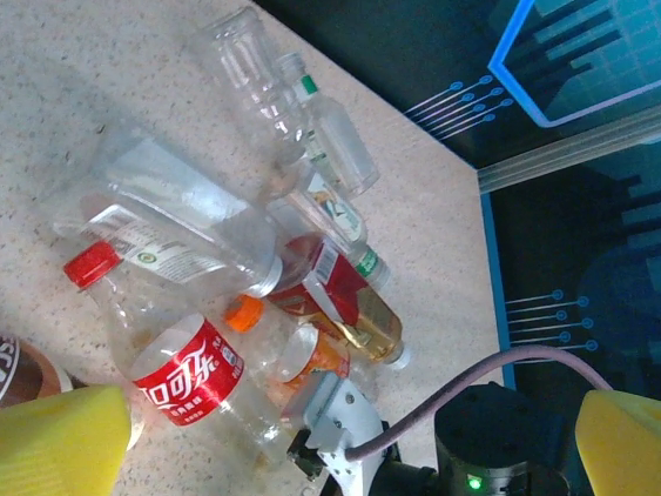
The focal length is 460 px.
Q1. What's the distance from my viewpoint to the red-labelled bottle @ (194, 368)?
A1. ~0.294 m

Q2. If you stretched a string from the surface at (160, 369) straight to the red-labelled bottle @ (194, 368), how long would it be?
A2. ~0.020 m

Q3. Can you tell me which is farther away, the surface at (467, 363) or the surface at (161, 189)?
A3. the surface at (467, 363)

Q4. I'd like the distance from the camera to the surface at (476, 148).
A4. ~0.834 m

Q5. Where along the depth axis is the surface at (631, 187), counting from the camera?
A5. ~0.742 m

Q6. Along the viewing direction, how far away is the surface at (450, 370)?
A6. ~0.633 m

